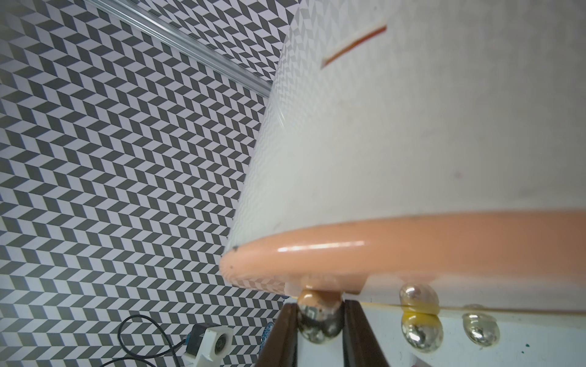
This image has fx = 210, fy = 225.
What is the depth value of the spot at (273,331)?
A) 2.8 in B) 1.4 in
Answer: A)
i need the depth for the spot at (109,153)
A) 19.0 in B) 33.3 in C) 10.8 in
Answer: A)
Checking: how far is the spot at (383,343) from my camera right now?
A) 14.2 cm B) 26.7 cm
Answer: B)
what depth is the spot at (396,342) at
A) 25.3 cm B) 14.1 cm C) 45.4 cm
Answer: A)
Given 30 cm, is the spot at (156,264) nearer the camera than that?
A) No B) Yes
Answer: A)
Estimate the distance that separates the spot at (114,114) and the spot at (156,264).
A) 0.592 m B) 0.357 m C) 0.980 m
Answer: B)
